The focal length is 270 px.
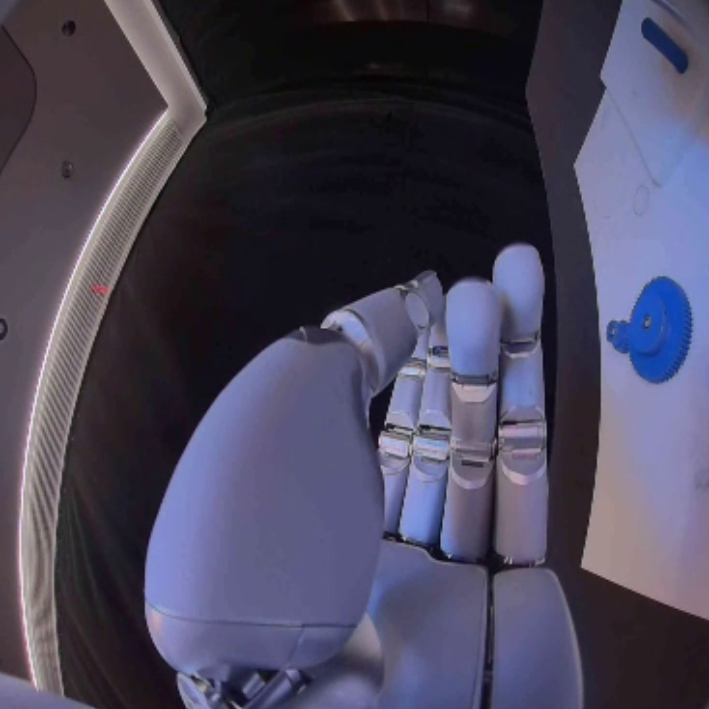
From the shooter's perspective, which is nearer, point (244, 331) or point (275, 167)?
point (244, 331)

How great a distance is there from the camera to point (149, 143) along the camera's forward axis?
113.8 centimetres

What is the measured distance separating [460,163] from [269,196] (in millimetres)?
695

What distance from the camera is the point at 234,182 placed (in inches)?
40.42

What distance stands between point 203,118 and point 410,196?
5.354ft

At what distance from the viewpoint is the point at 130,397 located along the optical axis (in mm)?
826

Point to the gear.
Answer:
(659, 329)

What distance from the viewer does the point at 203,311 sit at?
2.772 ft

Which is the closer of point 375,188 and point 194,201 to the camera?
point 375,188

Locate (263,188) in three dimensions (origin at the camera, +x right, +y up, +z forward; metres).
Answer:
(-0.357, 0.540, 0.954)

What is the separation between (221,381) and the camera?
74.3 centimetres

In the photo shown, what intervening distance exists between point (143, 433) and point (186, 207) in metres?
0.892

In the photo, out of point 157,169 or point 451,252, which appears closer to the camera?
point 451,252

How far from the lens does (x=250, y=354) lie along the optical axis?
74.4cm

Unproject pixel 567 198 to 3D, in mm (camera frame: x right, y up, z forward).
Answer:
(291, 179, 276)

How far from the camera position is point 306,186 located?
35.02 inches

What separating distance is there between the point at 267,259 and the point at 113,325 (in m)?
0.963

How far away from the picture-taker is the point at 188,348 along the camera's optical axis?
816mm
